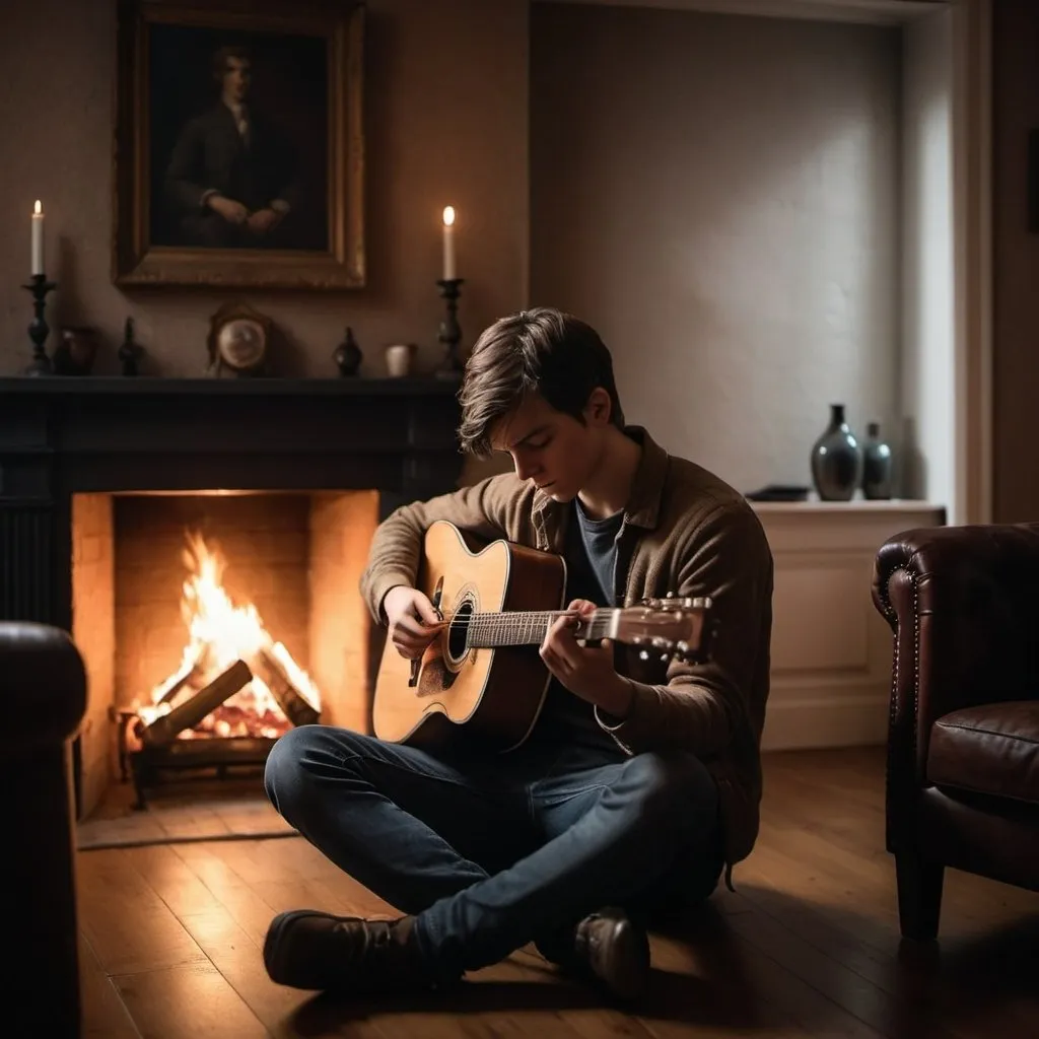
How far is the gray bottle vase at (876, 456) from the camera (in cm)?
407.4
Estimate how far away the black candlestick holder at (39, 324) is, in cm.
322.3
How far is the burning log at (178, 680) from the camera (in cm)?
357.0
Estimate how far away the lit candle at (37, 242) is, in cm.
319.7
